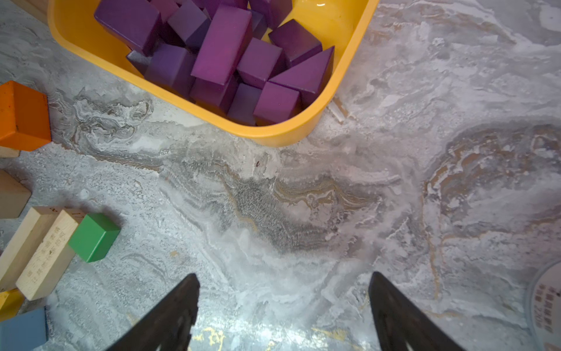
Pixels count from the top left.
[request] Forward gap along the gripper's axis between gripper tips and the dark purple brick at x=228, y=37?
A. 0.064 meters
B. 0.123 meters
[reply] B
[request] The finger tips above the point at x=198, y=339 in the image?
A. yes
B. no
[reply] A
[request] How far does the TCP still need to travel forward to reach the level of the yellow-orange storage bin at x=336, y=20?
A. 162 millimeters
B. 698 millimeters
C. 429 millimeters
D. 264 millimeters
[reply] A
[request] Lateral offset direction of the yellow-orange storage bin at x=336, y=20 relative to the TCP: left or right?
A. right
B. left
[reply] A
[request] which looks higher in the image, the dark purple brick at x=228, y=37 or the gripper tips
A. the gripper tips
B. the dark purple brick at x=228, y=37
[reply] B
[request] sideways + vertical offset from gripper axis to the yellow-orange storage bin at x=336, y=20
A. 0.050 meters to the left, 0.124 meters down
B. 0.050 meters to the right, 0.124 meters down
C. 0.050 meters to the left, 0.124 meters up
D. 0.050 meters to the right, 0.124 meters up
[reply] D
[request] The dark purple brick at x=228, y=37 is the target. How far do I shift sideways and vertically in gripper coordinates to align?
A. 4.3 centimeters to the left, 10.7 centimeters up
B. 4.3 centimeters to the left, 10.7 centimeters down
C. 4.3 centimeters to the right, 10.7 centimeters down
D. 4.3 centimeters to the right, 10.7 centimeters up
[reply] A
